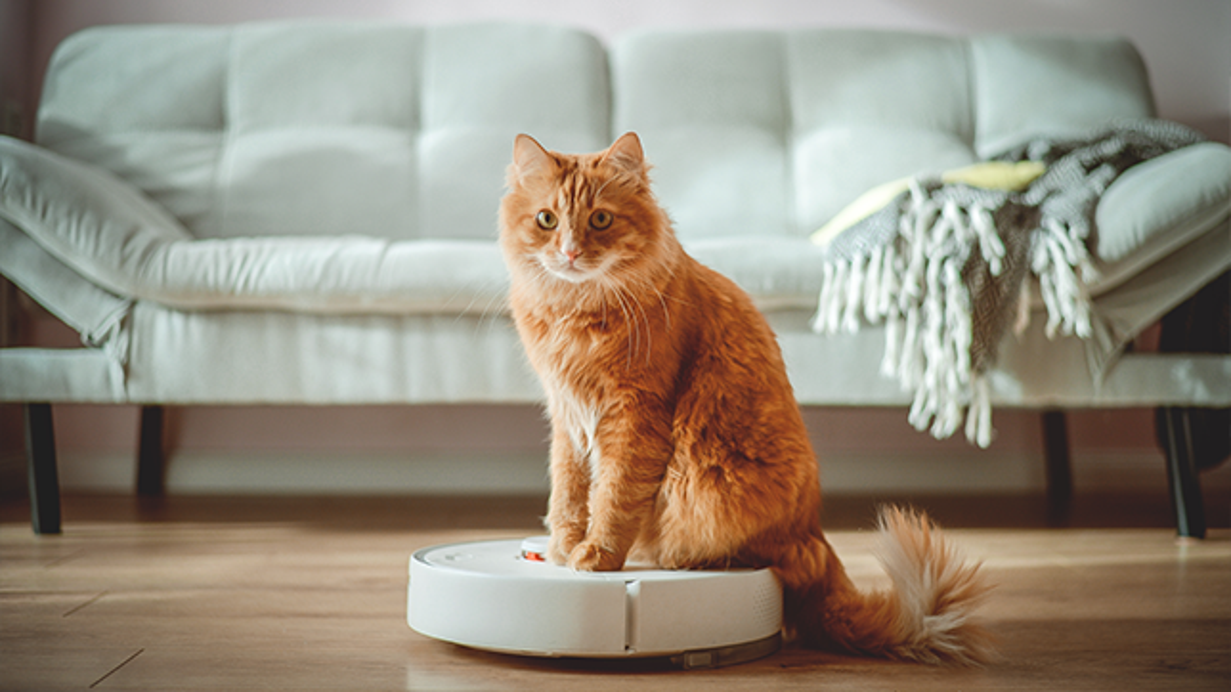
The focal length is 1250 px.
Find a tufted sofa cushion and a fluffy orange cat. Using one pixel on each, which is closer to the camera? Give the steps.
Tufted sofa cushion: at (322, 119), depth ≈ 220.3 cm
Fluffy orange cat: at (692, 417), depth ≈ 113.4 cm
Compare the depths: 113.4 < 220.3
Closer to the camera: fluffy orange cat
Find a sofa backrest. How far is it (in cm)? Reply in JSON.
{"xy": [559, 90], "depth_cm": 221.3}
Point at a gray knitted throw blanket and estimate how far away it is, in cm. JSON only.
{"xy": [977, 266], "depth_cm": 161.7}
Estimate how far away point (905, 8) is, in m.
2.408
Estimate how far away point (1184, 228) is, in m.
1.604
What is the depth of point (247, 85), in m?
2.213
